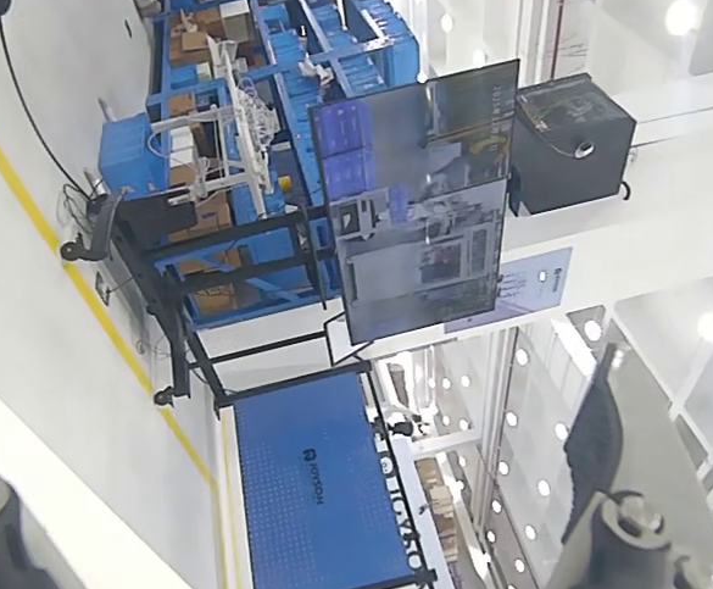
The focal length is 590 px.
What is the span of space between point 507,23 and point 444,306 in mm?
4030

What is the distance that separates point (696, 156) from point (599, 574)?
171.16 inches

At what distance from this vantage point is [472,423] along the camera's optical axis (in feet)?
20.951

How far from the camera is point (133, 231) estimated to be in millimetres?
2503

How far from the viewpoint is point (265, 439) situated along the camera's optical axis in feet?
12.499

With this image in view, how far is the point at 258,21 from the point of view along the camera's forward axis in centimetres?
459.6

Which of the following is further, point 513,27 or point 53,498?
point 513,27

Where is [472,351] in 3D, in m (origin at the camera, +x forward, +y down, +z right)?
(6.251, 0.610, 1.224)

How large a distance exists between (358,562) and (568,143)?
8.694ft

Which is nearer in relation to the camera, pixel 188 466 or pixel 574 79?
pixel 188 466

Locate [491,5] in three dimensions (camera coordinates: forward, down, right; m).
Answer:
(5.898, -2.826, 1.323)

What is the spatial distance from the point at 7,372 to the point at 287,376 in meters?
2.540

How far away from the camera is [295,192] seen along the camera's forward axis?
10.382 feet

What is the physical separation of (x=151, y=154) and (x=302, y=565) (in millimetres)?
2378

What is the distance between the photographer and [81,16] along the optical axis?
120.99 inches

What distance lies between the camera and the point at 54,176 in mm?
2233

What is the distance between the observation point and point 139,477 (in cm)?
235.3

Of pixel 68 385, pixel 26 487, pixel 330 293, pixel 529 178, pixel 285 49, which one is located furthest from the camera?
pixel 285 49

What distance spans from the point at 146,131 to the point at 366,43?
1.846m

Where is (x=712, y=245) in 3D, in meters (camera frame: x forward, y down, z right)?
(3.923, -0.318, 2.332)

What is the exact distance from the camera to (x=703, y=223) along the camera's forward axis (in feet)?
12.409

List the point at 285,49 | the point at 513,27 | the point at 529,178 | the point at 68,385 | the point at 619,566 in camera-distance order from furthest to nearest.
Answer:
1. the point at 513,27
2. the point at 285,49
3. the point at 529,178
4. the point at 68,385
5. the point at 619,566

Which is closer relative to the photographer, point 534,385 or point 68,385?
point 68,385
